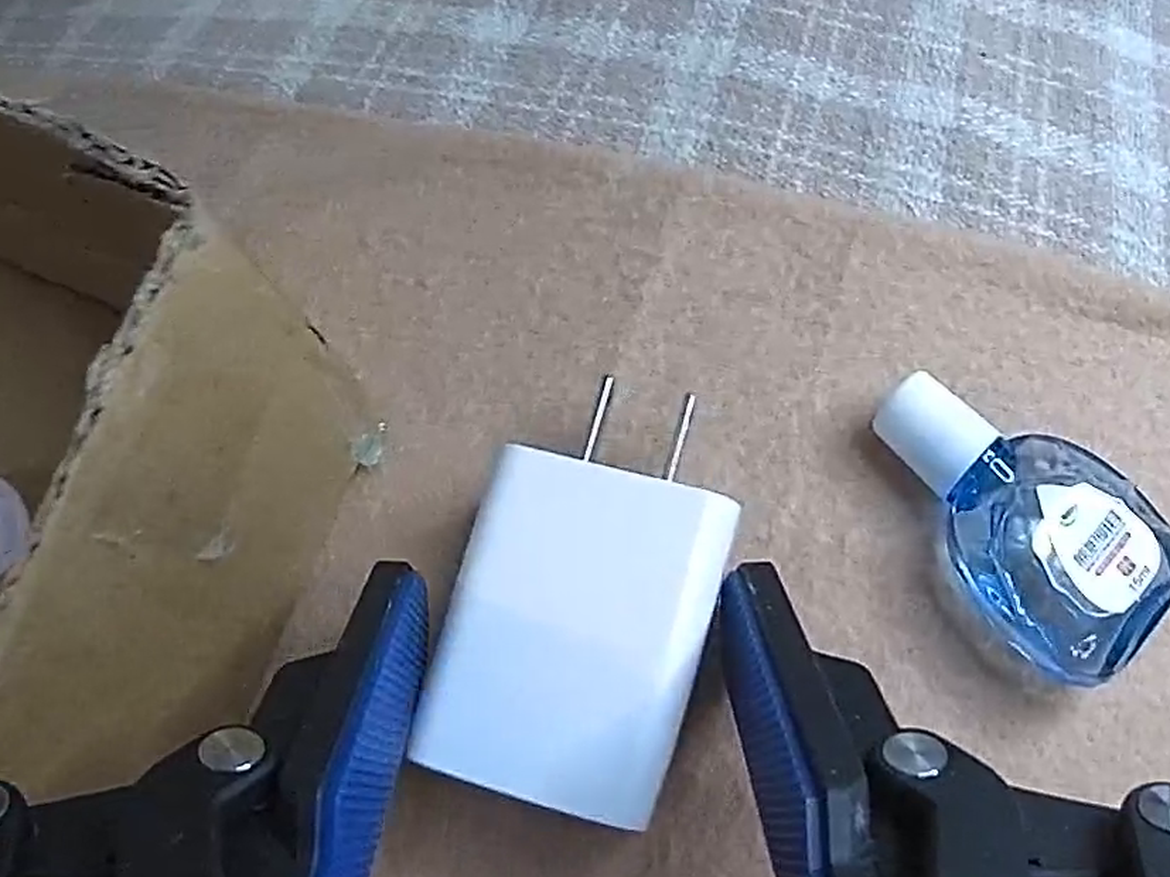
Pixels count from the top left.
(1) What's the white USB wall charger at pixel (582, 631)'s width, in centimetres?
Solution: ~3.4 centimetres
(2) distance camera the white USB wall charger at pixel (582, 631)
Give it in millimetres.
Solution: ~110 millimetres
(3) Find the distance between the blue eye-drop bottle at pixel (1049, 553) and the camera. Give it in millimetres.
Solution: ~109 millimetres
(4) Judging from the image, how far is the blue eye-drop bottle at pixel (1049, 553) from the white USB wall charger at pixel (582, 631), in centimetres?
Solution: ~6.7 centimetres
